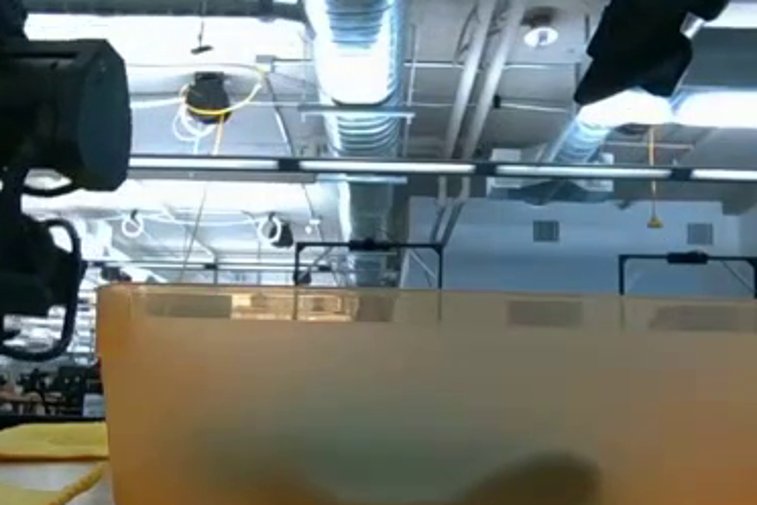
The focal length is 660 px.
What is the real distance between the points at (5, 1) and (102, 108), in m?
0.10
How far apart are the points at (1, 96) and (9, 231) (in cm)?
7.7
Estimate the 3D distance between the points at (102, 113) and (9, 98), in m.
0.04
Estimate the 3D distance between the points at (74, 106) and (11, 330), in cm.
11.9
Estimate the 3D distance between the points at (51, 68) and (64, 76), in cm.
1.0
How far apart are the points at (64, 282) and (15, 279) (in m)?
0.09
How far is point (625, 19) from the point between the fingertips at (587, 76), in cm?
3.7
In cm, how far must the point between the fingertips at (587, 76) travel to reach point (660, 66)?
6.3
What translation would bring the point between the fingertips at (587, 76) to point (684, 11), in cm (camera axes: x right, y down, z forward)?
6.8, -4.9, 2.2
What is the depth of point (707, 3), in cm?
40.9
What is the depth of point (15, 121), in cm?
33.1
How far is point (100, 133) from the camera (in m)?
0.34
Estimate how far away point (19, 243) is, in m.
0.38
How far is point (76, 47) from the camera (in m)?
0.35
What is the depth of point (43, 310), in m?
0.32
